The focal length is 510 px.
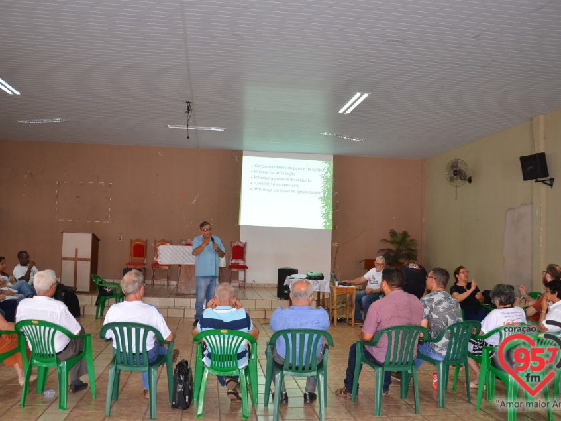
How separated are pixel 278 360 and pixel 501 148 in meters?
6.61

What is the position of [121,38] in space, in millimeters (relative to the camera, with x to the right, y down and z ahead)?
(-1623, -1759, 5190)

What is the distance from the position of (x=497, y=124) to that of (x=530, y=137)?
23.8 inches

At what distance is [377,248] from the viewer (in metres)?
11.6

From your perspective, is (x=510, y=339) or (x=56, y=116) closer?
(x=510, y=339)

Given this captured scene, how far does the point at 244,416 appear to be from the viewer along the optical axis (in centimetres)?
370

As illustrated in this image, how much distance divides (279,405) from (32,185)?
29.0 ft

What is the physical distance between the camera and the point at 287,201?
11.1 meters

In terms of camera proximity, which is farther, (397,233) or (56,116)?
(397,233)

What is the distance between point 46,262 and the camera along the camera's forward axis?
10.7m

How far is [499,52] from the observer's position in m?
5.29

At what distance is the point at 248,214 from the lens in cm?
1106

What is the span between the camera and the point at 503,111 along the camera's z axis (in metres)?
7.50

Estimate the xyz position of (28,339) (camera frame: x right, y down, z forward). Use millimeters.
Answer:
(-1845, 940, 3712)

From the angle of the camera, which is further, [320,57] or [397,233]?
[397,233]

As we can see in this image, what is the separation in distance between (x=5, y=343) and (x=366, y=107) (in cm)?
556

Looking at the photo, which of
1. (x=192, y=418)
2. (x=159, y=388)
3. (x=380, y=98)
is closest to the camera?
(x=192, y=418)

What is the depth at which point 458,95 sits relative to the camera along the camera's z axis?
267 inches

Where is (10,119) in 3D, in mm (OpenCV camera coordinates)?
(-4707, -1580, 8840)

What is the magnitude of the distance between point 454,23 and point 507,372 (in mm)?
3027

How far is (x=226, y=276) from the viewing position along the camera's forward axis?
11103mm

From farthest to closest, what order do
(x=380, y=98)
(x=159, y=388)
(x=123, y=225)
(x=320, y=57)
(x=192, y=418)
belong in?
(x=123, y=225)
(x=380, y=98)
(x=320, y=57)
(x=159, y=388)
(x=192, y=418)

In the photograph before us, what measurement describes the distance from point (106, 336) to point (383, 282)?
219 cm
